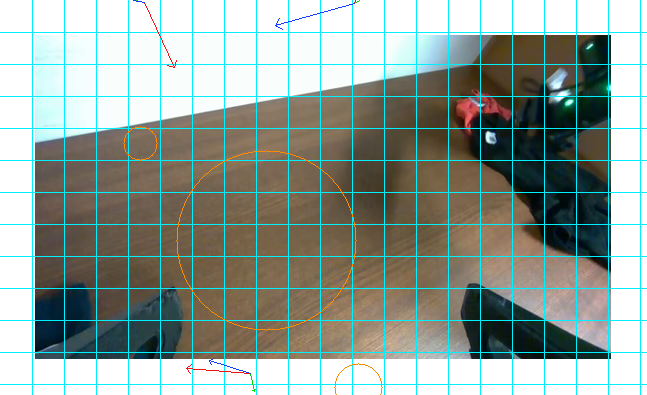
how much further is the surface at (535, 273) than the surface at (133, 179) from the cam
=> ~3.5 inches
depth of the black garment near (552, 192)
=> ~24.7 inches
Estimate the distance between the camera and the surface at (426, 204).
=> ~22.0 inches
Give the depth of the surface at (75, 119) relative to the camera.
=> ~17.2 inches
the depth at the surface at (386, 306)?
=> ~16.8 inches
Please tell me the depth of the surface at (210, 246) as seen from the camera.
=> ~16.2 inches
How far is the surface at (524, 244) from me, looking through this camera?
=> ~22.1 inches
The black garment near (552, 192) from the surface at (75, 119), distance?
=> ~35.4 inches
